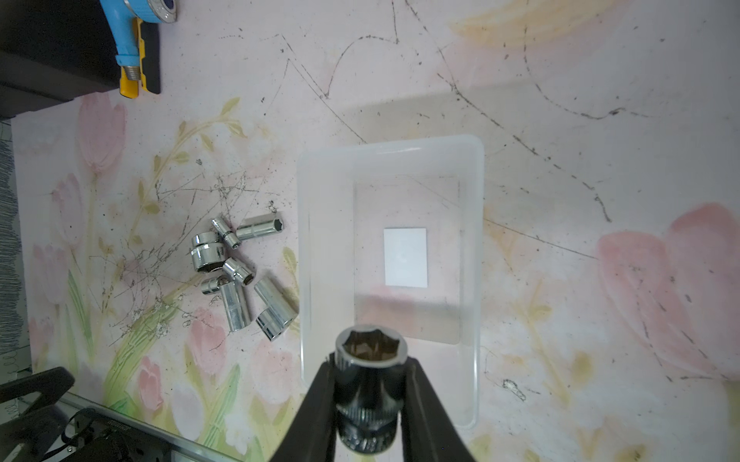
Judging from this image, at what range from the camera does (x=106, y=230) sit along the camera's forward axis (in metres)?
0.358

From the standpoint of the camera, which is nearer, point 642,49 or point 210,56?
point 642,49

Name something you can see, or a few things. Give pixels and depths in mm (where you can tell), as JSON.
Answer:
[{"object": "storage box", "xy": [390, 155]}, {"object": "loose sockets", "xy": [206, 256], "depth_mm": 258}]

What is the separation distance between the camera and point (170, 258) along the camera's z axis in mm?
317

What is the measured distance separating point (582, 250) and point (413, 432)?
0.173m

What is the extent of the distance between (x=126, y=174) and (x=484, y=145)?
1.401 ft

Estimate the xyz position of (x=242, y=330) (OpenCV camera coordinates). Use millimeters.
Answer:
(-136, 107, 284)

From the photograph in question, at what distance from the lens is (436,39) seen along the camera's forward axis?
0.200 metres

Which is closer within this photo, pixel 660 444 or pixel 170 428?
pixel 660 444

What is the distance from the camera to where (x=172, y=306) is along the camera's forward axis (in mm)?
320

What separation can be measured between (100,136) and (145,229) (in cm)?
14.4

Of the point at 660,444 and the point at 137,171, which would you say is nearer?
the point at 660,444

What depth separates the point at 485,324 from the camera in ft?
0.649

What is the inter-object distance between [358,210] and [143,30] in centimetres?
31.5

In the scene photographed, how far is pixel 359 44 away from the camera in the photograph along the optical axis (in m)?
0.221

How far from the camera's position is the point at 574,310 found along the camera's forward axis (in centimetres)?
17.8

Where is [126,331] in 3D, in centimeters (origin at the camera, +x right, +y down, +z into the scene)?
(-32.7, 13.5, 35.4)

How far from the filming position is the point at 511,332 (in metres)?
0.192
